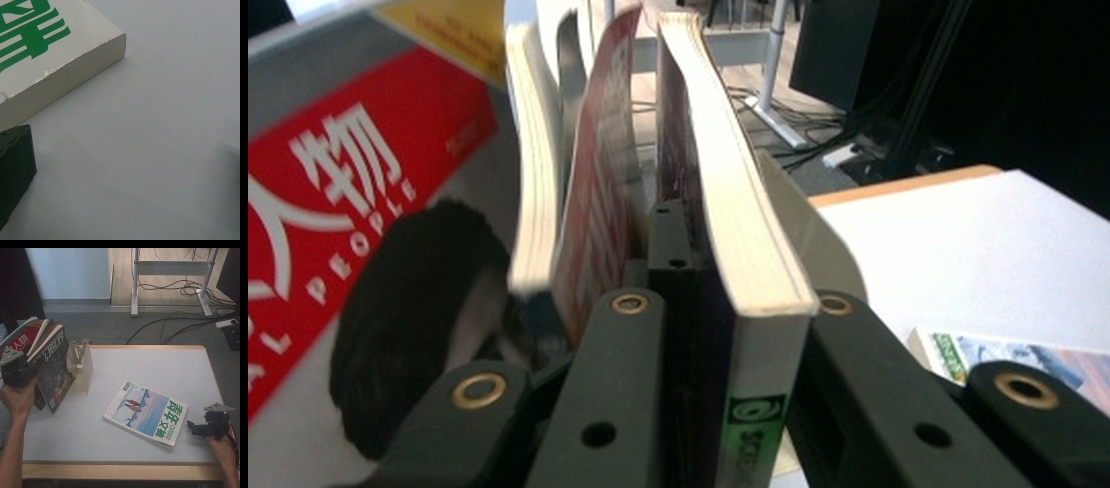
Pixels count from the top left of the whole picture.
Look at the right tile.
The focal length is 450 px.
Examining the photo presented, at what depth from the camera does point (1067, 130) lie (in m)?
1.268

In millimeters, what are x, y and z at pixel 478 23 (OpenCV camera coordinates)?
(-82, -90, 179)

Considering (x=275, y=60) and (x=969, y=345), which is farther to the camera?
(x=969, y=345)

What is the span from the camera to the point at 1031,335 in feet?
1.316

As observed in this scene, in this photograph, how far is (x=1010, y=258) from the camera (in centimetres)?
47.8

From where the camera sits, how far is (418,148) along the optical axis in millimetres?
167

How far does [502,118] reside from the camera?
0.694ft

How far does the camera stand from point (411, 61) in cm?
15.9

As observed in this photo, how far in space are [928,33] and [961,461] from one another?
1921mm

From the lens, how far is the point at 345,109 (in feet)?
0.455

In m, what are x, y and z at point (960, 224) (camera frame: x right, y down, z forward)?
(0.331, -0.023, 0.522)

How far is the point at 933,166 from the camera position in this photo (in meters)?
1.792

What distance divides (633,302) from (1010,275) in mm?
520

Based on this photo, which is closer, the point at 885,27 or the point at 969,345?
the point at 969,345

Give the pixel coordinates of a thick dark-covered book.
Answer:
(725, 232)

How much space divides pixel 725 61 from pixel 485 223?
2.009 metres

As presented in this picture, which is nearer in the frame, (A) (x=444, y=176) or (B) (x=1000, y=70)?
(A) (x=444, y=176)

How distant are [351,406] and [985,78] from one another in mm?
1840
